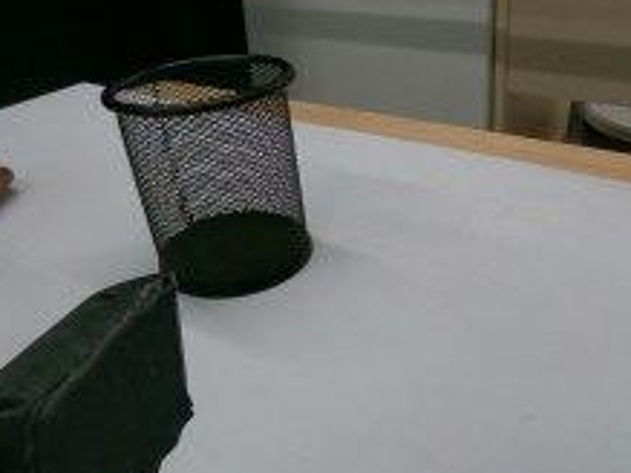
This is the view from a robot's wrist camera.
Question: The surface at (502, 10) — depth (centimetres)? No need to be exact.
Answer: ~141 centimetres.

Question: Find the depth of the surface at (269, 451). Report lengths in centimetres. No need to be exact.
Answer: ~22 centimetres.

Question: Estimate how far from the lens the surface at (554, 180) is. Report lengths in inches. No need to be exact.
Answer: ~16 inches.

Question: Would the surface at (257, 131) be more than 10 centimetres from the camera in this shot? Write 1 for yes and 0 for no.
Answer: 1

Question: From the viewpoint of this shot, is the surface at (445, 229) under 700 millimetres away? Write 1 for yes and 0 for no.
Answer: 1

